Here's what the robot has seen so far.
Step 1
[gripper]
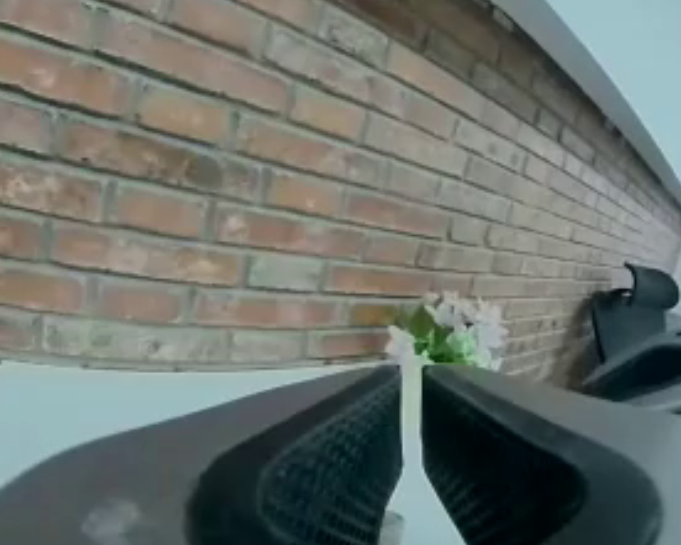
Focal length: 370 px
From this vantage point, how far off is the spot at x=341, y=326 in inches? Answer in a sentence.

Relative to the camera, the spot at x=341, y=326 sits at a depth of 25.1 in.

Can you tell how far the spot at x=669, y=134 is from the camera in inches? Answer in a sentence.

From the viewpoint of this photo, the spot at x=669, y=134 is 34.4 in away.

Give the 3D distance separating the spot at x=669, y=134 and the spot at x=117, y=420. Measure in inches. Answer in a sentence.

The spot at x=669, y=134 and the spot at x=117, y=420 sit about 60.0 in from each other.

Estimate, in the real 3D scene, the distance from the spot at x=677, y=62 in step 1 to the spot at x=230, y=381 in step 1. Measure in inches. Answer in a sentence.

Going straight from the spot at x=677, y=62 in step 1 to the spot at x=230, y=381 in step 1 covers 57.7 in.

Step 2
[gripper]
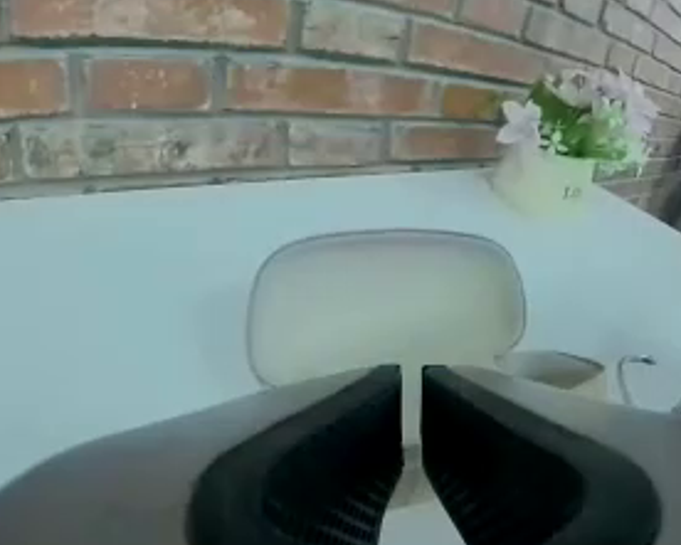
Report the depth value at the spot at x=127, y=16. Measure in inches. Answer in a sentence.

Looking through the camera, the spot at x=127, y=16 is about 9.3 in away.

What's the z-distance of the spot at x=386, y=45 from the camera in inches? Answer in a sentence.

Relative to the camera, the spot at x=386, y=45 sits at a depth of 13.1 in.

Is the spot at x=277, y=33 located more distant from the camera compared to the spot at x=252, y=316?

Yep

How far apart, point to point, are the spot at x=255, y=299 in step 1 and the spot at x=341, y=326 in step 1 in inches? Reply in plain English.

Straight-line distance, the spot at x=255, y=299 in step 1 to the spot at x=341, y=326 in step 1: 6.5 in.

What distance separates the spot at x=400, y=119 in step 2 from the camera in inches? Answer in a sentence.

The z-distance from the camera to the spot at x=400, y=119 in step 2 is 15.6 in.

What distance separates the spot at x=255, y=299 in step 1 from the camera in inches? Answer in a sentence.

Looking through the camera, the spot at x=255, y=299 in step 1 is about 21.2 in away.

